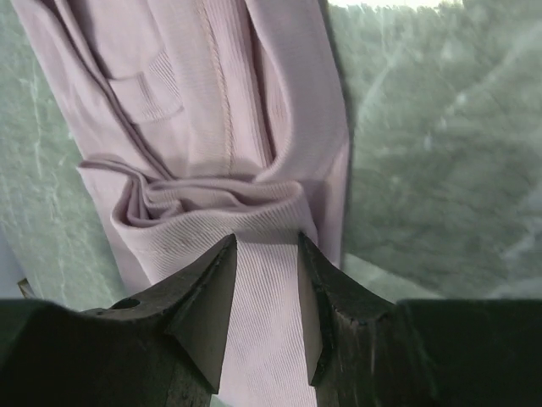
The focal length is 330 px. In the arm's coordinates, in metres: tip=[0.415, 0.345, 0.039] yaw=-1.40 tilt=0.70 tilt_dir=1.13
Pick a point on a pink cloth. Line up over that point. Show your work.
Pink cloth: at (201, 106)
Where the gripper would land: (265, 243)
Gap right in the picture: about -0.036 m
Gap up in the picture: about 0.055 m
Picture right, in the arm's axes = (cos(yaw), sin(yaw)) = (cos(-1.40), sin(-1.40)) = (0.170, -0.985)
Picture up, in the arm's axes = (-sin(yaw), cos(yaw)) = (0.985, 0.170)
Move = gap right * picture right + gap up * picture up = -0.036 * (0.170, -0.985) + 0.055 * (0.985, 0.170) = (0.048, 0.045) m
Goal = tip + move = (0.415, 0.345) + (0.048, 0.045) = (0.463, 0.390) m
Length of the move = sqrt(0.048^2 + 0.045^2) = 0.066 m
Lined up before the move (within 0.02 m)? 0.066 >= 0.02, so no
